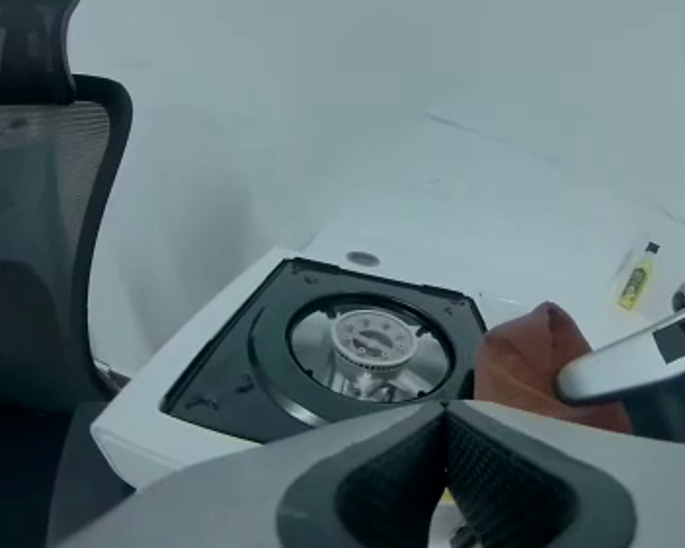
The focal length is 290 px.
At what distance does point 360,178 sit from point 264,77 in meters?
0.313

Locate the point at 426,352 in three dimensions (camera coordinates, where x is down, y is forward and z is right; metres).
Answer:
(0.067, 0.237, 0.068)

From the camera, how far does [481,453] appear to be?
0.251ft

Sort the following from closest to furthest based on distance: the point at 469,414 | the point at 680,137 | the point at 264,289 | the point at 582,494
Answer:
1. the point at 582,494
2. the point at 469,414
3. the point at 264,289
4. the point at 680,137

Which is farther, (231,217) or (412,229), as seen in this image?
(231,217)

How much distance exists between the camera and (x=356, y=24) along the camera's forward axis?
0.517m

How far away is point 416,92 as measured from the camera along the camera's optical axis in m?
0.550

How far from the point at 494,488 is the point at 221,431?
5.25 inches

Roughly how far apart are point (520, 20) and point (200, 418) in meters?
0.816

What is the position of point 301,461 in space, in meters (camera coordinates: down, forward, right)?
(0.050, 0.076, -0.013)

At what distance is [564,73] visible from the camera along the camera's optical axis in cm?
45.3

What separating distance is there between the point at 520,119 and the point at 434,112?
7.82 inches

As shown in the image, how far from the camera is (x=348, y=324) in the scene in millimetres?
246

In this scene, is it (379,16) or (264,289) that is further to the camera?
(379,16)

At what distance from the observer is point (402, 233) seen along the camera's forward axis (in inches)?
26.63

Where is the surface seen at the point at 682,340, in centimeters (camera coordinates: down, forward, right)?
(3.9, 8.5, 16.8)

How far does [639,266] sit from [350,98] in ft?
2.881

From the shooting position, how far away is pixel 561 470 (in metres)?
0.050

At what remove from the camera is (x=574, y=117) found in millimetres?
487

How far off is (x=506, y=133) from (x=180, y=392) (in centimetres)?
69.6

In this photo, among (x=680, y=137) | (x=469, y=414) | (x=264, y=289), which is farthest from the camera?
(x=680, y=137)

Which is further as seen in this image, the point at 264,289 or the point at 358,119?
the point at 358,119

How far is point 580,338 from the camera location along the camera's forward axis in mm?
141
